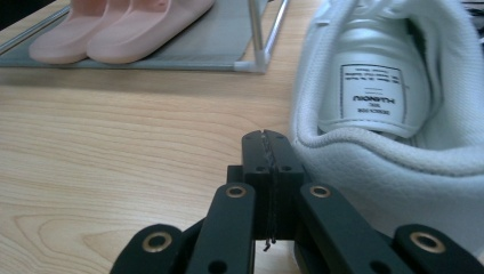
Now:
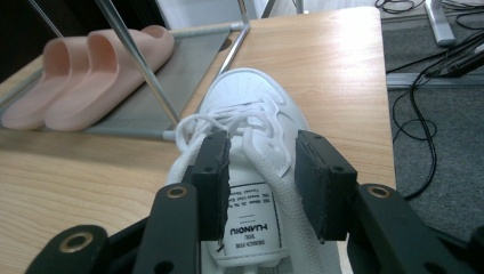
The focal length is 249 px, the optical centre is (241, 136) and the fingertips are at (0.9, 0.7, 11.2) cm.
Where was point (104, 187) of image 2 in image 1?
[173, 114]
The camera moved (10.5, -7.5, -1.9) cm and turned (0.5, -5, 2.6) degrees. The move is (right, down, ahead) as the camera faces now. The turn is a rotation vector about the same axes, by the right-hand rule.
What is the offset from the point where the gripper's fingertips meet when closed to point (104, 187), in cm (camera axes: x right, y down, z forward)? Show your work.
Same point in image 1: (173, 114)
Lens distortion: small
Corrected for the turn = (173, 114) rotated by (-0.5, 5, -2.6) degrees = (195, 119)
Parallax in x = 195 - 104 = 91 px
Pixels from centre = 195 - 241 = -46 px
Depth = (focal length × move right - pixels from centre × move ahead) / parallax = (249 × 10.5 - (-46) × (-1.9)) / 91 = (2614.5 - 87.4) / 91 = 2527.1 / 91 = 27.8 cm
Right of the camera = (x - centre x) × depth / focal length = (104 - 241) × 27.8 / 249 = -15.3 cm
Down from the camera = (y - centre y) × depth / focal length = (187 - 136) × 27.8 / 249 = 5.7 cm
From the fingertips = (right, down, depth) - fingertips = (-15.3, 5.7, 27.8) - (0.9, 0.7, 11.2) = (-16.2, 5.0, 16.6) cm
Between the fingers? no
